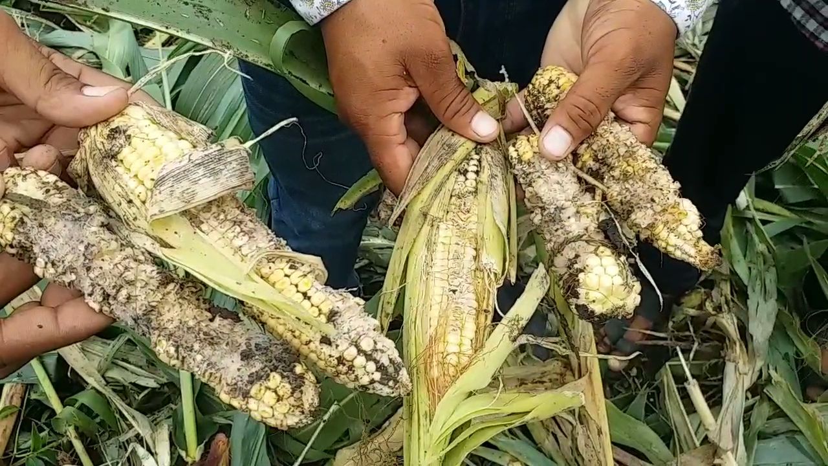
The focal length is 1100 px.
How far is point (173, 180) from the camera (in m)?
0.531
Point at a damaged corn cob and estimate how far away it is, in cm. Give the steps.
Position in the image: (237, 247)
Edges: (90, 127), (405, 391)
Size in the image = √((405 - 90)² + (391 - 127)²) = 411 px
Actual size ≈ 20.0 cm
Depth = focal length · actual size / size in the image = 1100 · 20.0 / 411 = 53.5 cm
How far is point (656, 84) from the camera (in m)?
0.602
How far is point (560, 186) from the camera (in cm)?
56.9
